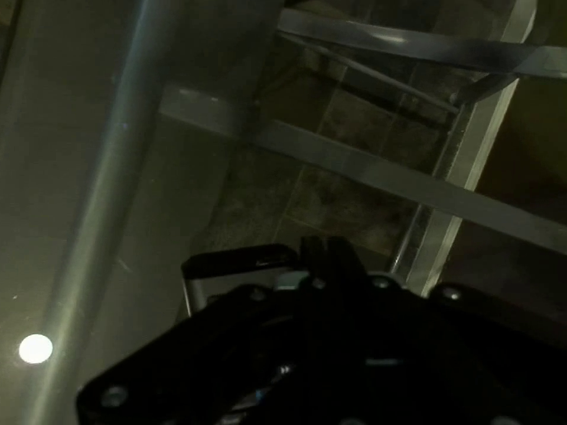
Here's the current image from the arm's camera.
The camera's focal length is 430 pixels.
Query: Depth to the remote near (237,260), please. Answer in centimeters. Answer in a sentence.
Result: The z-distance from the camera to the remote near (237,260) is 19 centimeters.
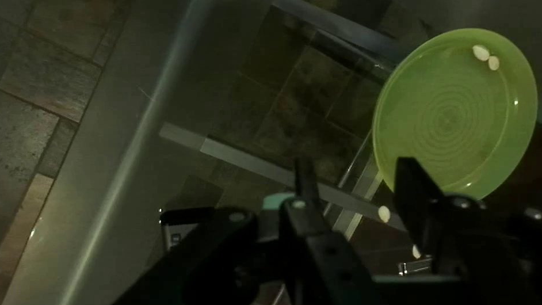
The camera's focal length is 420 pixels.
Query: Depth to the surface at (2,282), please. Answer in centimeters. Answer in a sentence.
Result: The z-distance from the camera to the surface at (2,282) is 120 centimeters.
